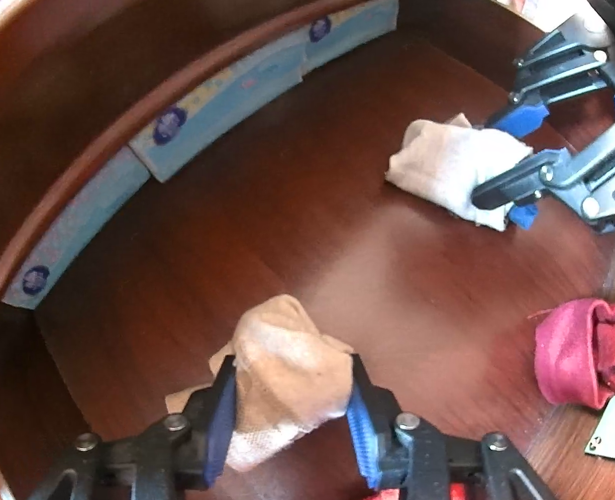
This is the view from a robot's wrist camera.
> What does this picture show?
Two robot grippers each hold a piece of cloth, one tan and one whitish, over a dark reddish-brown wooden surface, with light blue panels along one side and a pinkish-red rolled fabric at the right.
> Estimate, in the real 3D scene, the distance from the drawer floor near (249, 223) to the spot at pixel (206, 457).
about 5.8 inches
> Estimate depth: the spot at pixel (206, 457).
about 2.5 inches
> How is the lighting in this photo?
It is bright enough to see clearly, with a pale sheen reflecting off the dark wooden surface and very bright patches near the top corners.
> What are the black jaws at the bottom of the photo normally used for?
Gripping and picking up objects
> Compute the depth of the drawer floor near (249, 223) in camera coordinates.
about 7.6 inches
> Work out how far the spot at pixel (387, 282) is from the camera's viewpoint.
about 6.8 inches
